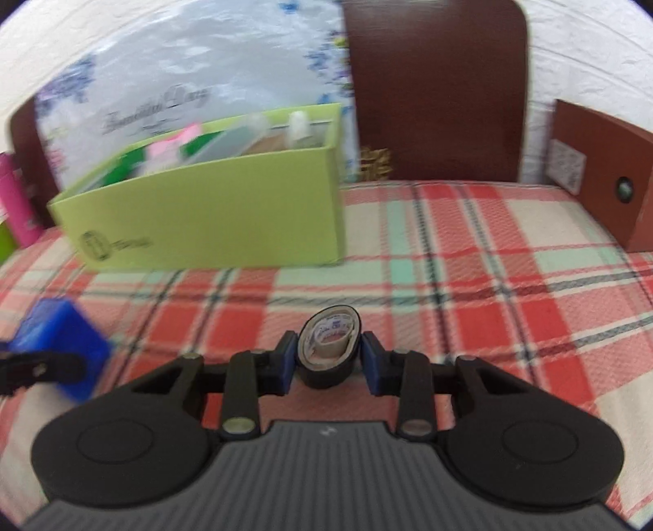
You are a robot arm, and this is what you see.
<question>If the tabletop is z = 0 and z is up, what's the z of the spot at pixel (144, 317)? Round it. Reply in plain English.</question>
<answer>It's 0cm up.</answer>
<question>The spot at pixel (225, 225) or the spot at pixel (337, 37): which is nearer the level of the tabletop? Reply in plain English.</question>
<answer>The spot at pixel (225, 225) is lower.</answer>
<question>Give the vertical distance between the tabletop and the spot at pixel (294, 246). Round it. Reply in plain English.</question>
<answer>It's 2cm up.</answer>
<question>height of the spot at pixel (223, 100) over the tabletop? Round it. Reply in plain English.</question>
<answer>It's 10cm up.</answer>
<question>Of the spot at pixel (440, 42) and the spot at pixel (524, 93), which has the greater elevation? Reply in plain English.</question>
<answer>The spot at pixel (440, 42) is higher.</answer>
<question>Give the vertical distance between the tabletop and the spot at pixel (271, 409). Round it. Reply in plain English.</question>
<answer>It's 0cm up.</answer>
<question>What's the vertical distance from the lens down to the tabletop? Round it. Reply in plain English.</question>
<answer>It's 14cm up.</answer>
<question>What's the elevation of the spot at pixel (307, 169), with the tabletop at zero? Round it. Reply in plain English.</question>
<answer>It's 8cm up.</answer>
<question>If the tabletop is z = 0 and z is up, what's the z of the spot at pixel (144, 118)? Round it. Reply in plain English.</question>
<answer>It's 11cm up.</answer>
